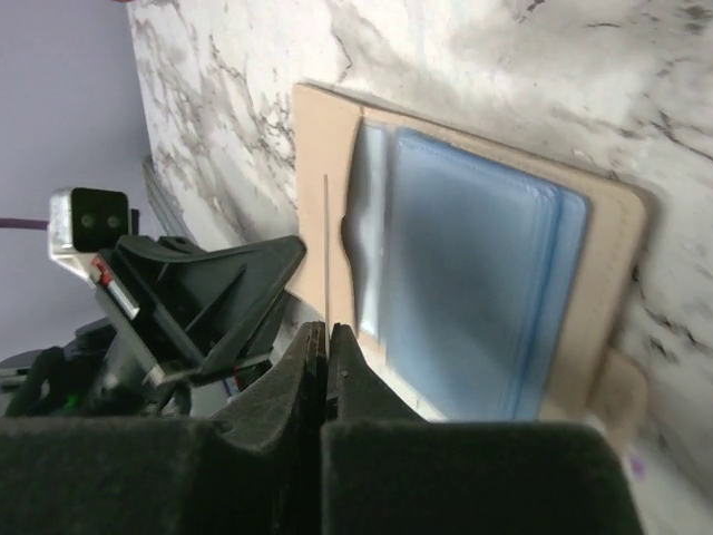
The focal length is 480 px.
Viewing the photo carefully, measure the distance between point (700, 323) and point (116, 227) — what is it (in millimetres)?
314

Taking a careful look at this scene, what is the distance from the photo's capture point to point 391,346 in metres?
0.209

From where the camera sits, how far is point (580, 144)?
11.3 cm

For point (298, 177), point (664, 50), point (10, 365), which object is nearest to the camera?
point (664, 50)

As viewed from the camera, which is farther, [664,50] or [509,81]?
[509,81]

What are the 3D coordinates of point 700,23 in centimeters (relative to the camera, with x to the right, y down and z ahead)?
(6.2, -4.4, 8.7)

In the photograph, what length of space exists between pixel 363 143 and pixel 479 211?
6.1 centimetres

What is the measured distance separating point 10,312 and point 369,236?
64.6cm

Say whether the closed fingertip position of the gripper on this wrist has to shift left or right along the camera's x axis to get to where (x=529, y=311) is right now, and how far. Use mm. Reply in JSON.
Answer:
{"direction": "right", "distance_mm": 56}

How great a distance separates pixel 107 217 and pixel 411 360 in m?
0.225

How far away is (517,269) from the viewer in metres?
0.137

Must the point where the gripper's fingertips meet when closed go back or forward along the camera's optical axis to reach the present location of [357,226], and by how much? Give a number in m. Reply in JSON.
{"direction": "forward", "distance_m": 0.057}

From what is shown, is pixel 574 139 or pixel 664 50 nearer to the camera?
pixel 664 50

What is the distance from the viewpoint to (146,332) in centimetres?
26.8

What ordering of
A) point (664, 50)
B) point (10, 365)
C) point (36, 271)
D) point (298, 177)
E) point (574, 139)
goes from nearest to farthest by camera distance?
point (664, 50) < point (574, 139) < point (298, 177) < point (10, 365) < point (36, 271)

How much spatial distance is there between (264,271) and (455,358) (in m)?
0.119

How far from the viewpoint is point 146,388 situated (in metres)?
0.281

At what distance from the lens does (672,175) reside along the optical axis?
0.098 metres

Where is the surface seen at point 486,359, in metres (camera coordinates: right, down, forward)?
(0.042, 0.030, 0.159)

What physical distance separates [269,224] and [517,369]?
193 millimetres

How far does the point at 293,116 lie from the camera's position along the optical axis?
0.741 feet

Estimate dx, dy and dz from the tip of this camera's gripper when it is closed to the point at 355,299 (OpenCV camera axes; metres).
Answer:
(0.007, -0.005, 0.075)

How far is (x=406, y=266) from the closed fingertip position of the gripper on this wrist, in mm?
48

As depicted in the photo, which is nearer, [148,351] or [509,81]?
[509,81]

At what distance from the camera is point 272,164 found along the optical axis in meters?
0.271

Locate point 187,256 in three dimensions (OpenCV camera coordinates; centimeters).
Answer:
(-9.5, -0.6, 27.0)

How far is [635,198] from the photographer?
0.106 meters
